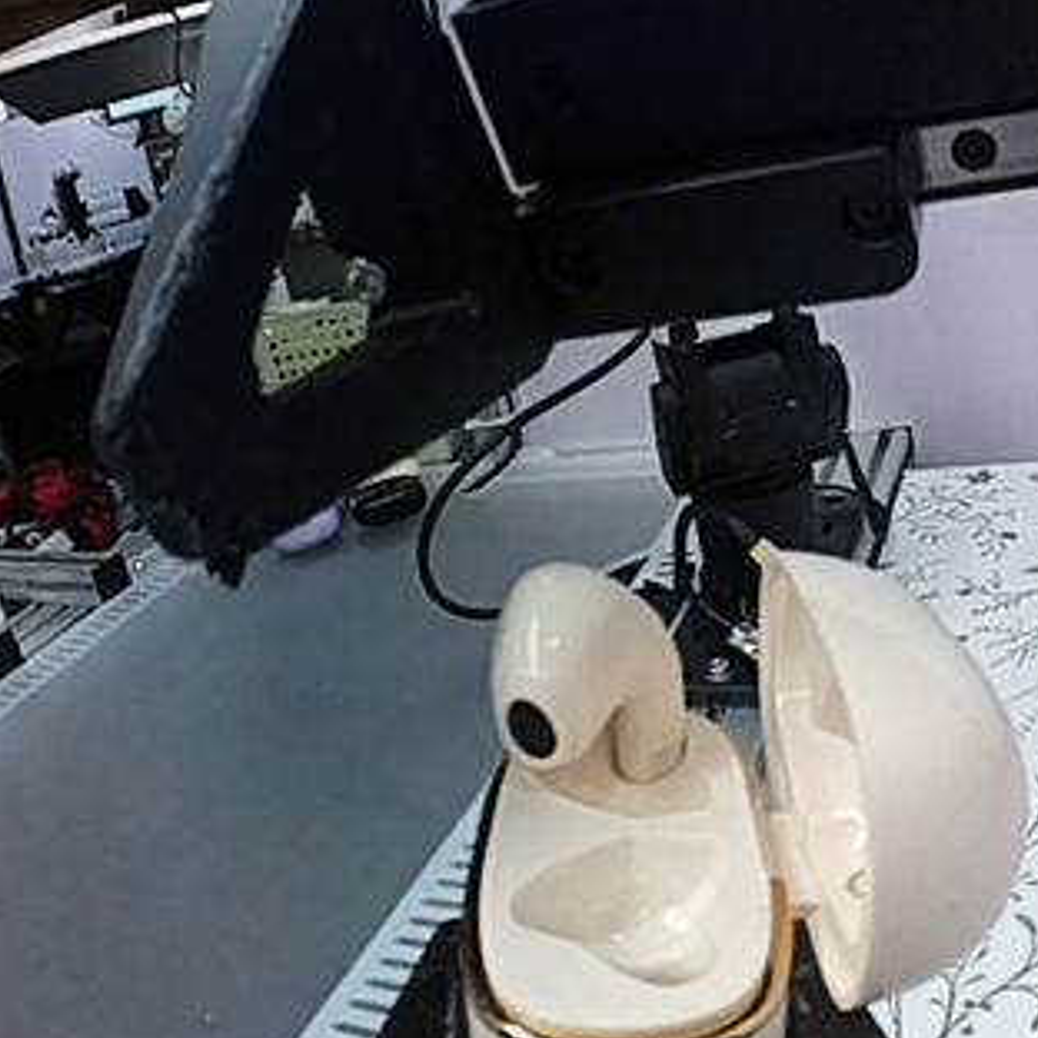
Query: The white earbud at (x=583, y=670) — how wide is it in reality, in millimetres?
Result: 16 millimetres
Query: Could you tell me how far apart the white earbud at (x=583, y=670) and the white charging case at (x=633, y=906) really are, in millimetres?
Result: 21 millimetres
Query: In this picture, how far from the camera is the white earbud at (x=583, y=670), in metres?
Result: 0.091 metres
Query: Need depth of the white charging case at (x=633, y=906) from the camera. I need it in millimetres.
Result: 77 millimetres
